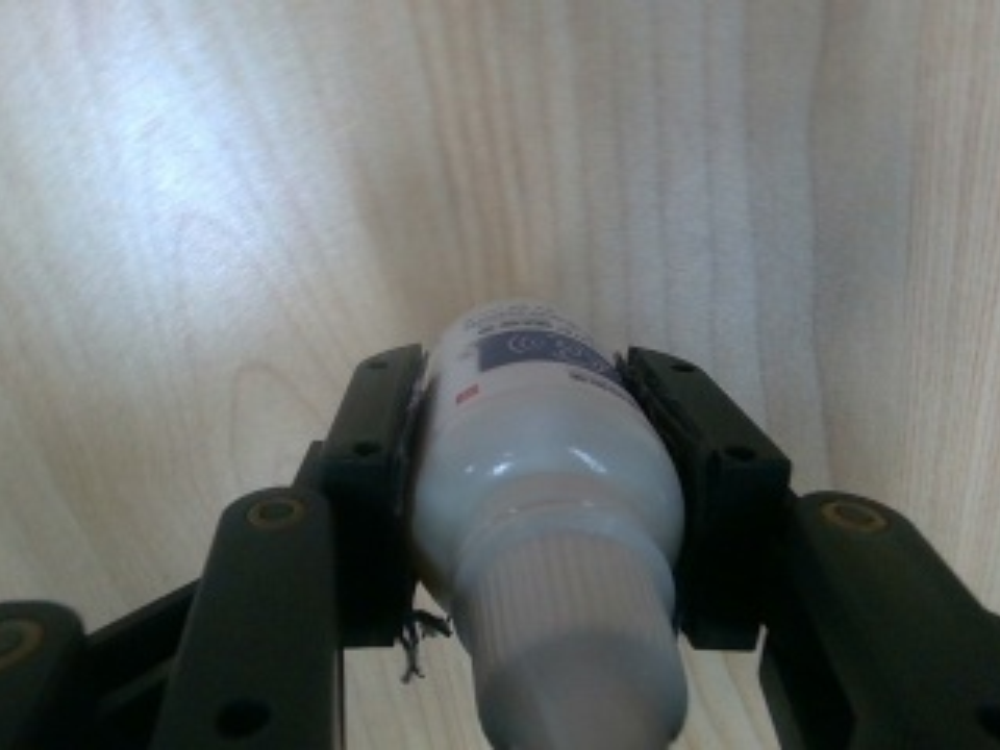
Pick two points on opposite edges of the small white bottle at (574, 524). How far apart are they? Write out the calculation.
Real size ≈ 3.0 cm
Endpoints: (410, 530), (679, 521)
Apparent size = sqrt((679 - 410)^2 + (530 - 521)^2) = 269 px
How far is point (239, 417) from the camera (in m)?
0.135
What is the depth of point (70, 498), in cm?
13.9
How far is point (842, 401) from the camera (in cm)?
14.7
